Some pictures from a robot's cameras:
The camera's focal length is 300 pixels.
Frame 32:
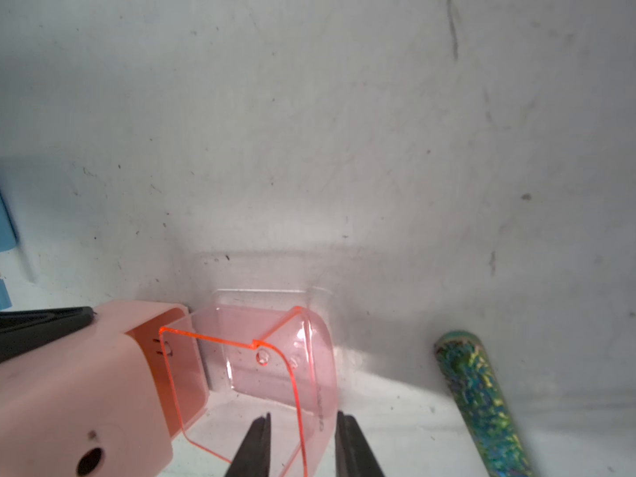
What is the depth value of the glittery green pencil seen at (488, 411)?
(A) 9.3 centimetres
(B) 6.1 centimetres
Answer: A
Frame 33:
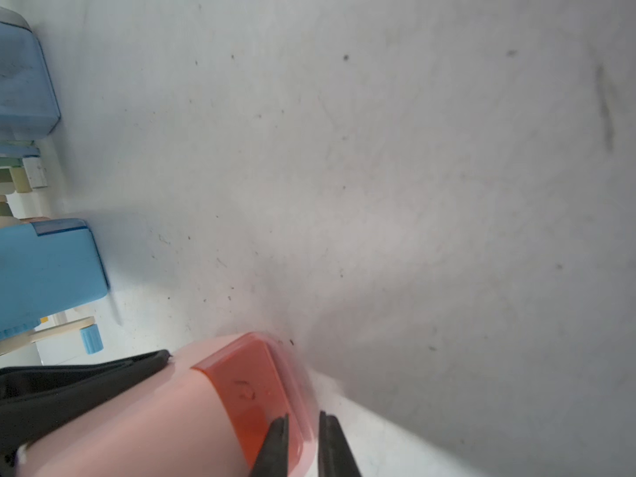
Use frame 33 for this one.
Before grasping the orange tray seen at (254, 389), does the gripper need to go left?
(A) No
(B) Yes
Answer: B
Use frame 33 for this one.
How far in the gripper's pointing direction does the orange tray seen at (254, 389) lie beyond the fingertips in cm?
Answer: 1.5 centimetres
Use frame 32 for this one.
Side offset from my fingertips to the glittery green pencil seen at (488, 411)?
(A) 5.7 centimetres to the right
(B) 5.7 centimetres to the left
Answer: A
